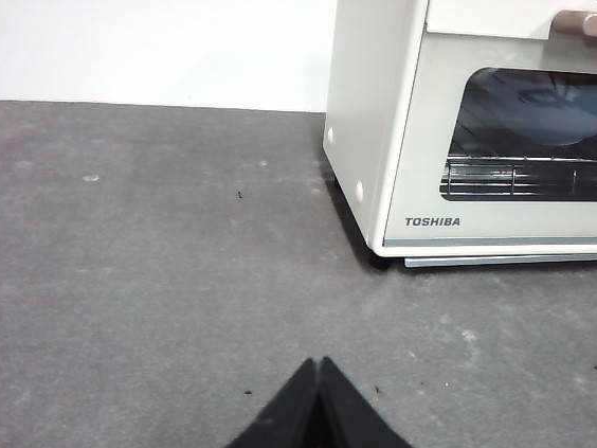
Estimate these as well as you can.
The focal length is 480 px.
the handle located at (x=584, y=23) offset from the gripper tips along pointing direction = 0.173 m
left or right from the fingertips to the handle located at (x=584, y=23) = right
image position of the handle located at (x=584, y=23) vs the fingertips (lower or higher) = higher
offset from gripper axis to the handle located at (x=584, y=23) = right 0.138 m, then up 0.096 m
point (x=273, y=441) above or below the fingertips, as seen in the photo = below
